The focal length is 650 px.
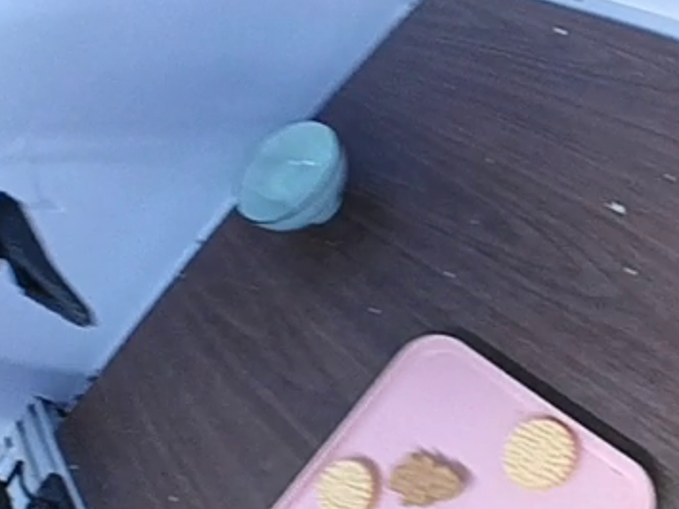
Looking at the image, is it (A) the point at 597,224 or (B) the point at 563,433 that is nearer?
(B) the point at 563,433

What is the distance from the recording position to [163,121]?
66.8 cm

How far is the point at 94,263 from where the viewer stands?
0.695 m

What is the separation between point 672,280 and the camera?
0.408 metres

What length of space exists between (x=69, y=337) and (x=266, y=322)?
11.48 inches

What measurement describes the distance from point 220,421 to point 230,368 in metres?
0.051

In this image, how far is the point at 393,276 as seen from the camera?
0.540 meters

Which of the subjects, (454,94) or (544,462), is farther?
(454,94)

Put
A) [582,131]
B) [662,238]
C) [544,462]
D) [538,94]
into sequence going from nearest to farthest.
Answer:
[544,462], [662,238], [582,131], [538,94]

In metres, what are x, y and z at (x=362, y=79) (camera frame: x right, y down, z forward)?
(0.024, -0.191, 0.691)

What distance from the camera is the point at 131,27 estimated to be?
0.600m

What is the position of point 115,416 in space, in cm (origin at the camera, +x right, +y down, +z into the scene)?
(-23.5, 16.8, 63.9)

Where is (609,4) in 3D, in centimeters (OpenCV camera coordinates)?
(25.9, -24.3, 56.0)

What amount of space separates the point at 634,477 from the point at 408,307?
0.740 feet

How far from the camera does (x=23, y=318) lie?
0.680 m

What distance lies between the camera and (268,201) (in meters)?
0.618

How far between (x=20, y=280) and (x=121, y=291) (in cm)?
38.9

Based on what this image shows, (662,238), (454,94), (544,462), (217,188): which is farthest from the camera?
(217,188)

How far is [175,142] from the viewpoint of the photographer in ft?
2.250

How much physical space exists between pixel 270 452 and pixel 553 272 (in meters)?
0.269

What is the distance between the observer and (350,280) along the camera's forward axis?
1.846 feet

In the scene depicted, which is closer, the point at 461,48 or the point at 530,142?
the point at 530,142

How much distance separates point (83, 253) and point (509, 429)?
0.490 metres
